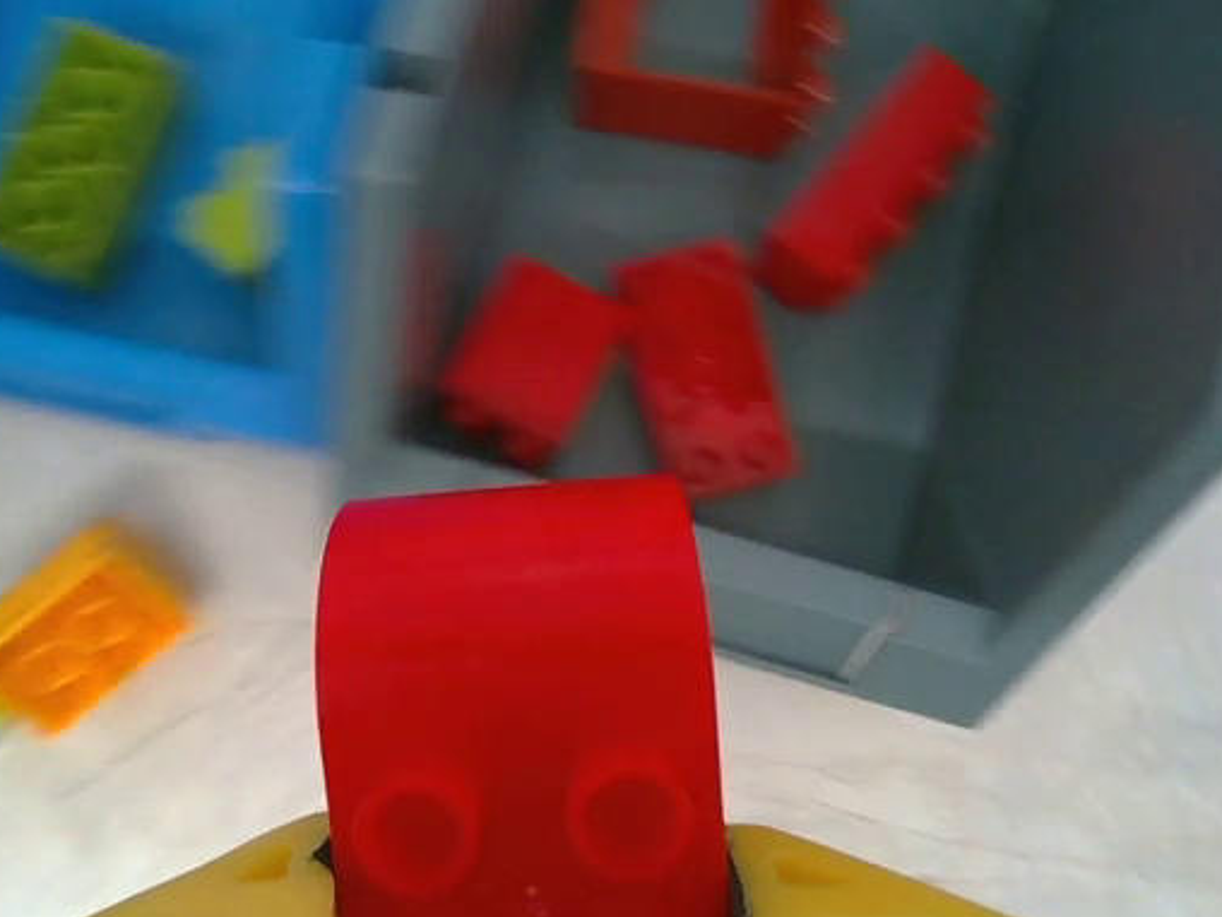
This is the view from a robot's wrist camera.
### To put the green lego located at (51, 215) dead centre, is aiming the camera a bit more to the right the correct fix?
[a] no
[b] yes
a

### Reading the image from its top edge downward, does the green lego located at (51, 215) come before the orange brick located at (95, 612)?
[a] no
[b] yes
b

